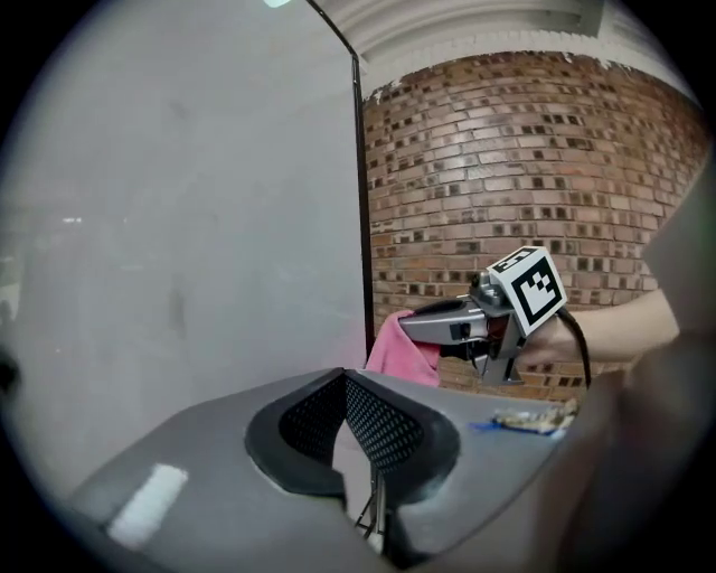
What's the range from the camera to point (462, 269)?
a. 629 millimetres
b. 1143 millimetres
a.
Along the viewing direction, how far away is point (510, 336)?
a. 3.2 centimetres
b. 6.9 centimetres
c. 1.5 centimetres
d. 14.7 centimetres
d.
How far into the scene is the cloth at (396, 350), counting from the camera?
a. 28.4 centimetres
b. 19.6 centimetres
b.
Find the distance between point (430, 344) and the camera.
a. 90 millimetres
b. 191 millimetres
b.
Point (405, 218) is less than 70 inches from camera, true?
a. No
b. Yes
b.
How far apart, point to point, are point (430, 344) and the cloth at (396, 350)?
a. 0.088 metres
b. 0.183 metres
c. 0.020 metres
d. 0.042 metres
d.
